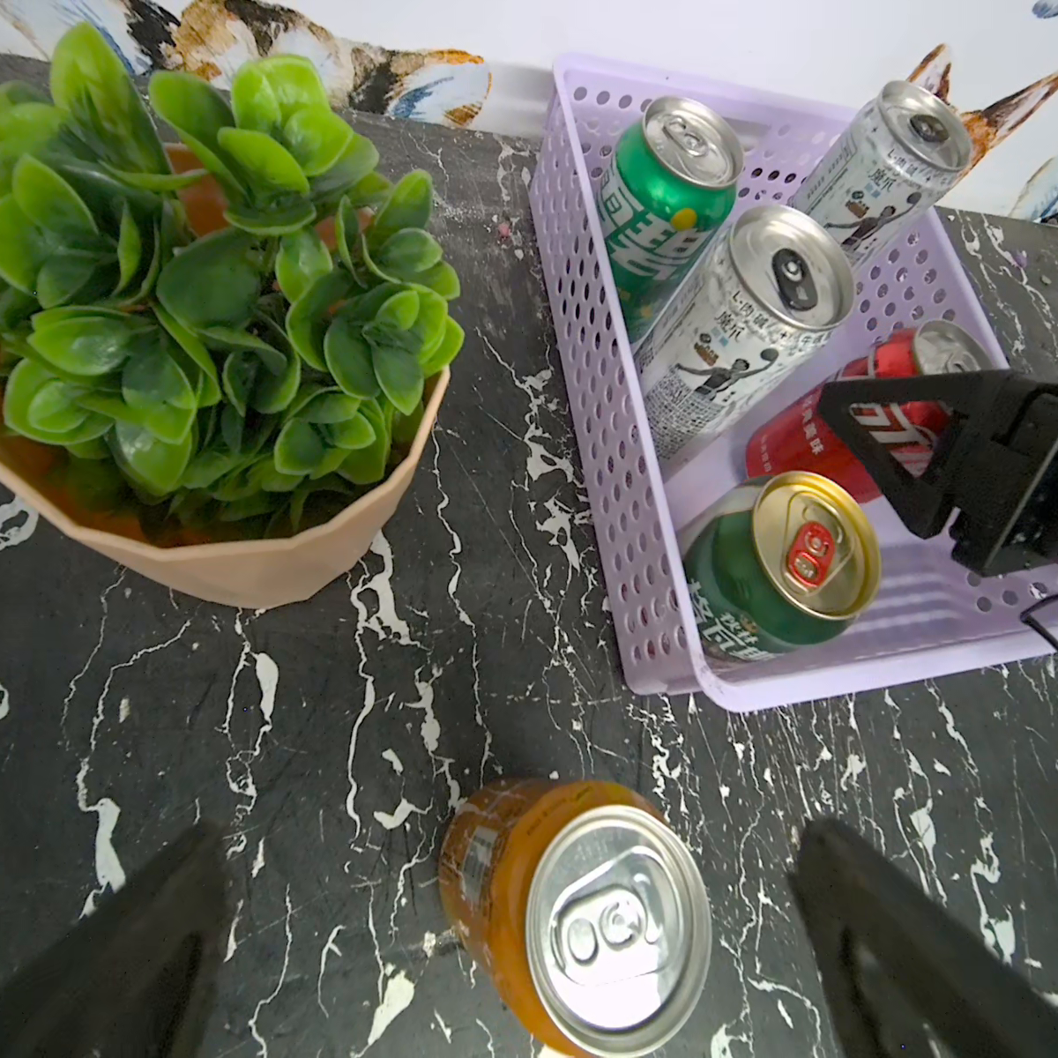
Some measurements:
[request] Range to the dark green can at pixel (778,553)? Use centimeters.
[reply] 21.7 centimeters
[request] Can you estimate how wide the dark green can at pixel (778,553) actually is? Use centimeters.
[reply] 7.2 centimeters
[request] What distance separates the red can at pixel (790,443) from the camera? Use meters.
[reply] 0.327 meters
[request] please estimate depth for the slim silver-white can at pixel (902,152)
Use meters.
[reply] 0.280 meters
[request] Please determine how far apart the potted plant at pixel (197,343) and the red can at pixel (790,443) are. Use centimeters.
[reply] 29.1 centimeters
